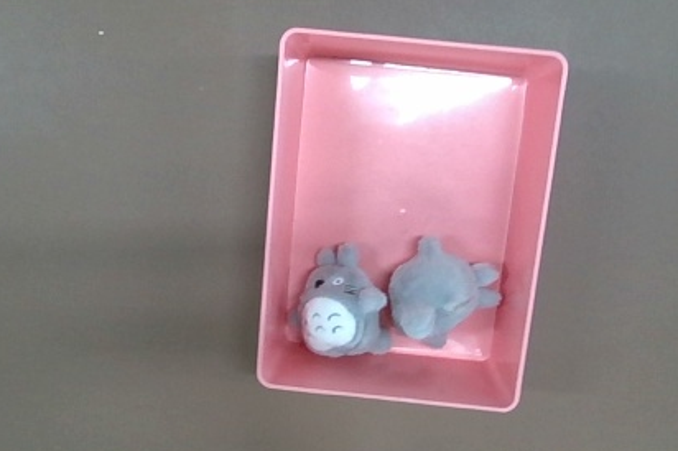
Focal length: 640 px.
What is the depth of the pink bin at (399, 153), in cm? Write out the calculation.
True size ≈ 32.5 cm
Edge pixels: (389, 399), (425, 42)
Size in the image = √((425 - 389)² + (399 - 42)²) = 359 px
Depth = focal length · true size / size in the image = 640 · 32.5 / 359 = 57.9 cm
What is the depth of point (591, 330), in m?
0.666
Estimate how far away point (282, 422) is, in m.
0.704
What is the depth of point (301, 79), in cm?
62.2
